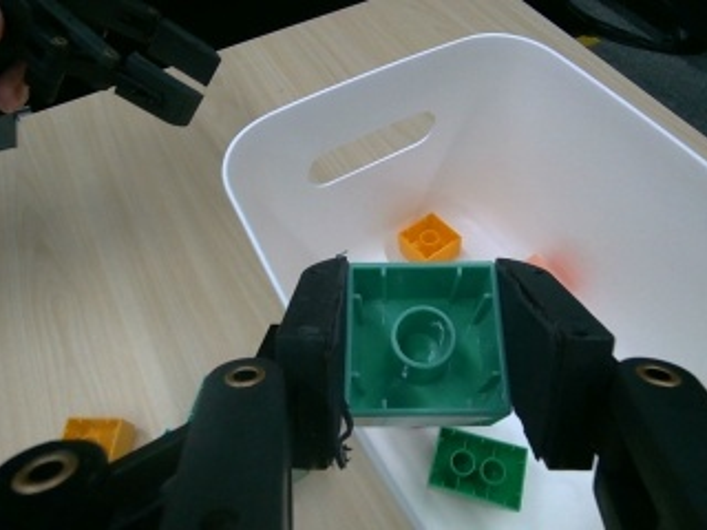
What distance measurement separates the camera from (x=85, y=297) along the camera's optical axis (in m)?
0.346

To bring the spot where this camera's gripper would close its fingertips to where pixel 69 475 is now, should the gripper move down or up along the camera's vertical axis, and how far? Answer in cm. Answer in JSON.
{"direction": "down", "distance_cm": 1.6}

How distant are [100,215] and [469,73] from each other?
0.973 ft

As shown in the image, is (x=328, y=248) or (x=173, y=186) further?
(x=173, y=186)

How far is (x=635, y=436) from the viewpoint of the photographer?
0.193 ft

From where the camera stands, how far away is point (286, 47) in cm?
49.0

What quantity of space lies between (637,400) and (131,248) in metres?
0.368

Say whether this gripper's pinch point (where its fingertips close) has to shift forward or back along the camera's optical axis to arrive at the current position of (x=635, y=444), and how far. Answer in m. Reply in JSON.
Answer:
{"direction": "back", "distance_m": 0.053}

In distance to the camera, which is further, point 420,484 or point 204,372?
point 204,372

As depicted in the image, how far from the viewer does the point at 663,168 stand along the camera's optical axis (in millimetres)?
213

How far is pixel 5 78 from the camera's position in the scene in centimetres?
25.5

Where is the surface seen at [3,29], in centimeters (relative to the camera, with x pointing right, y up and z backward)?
(-16.5, 11.1, -23.4)

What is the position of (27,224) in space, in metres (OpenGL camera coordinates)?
(-0.252, 0.032, -0.383)

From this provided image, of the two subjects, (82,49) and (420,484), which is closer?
(82,49)

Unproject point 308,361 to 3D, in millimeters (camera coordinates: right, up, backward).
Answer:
(-7, -14, -72)

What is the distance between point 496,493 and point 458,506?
0.030m

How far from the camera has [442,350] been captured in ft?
0.312

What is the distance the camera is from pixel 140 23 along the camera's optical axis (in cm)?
29.4

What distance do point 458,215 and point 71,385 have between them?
0.284 m

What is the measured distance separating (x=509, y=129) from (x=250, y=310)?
206 millimetres

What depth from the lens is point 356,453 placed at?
28.3cm

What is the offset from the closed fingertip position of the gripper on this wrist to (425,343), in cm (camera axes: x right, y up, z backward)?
(0.0, -0.8, 1.3)

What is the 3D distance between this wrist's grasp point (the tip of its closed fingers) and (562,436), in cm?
4.6

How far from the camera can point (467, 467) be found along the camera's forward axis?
0.251m

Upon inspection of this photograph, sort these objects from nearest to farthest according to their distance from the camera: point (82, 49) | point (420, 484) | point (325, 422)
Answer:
point (325, 422), point (82, 49), point (420, 484)

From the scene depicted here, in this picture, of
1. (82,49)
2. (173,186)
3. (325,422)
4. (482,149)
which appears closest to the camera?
(325,422)

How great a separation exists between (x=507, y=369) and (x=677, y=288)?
0.201m
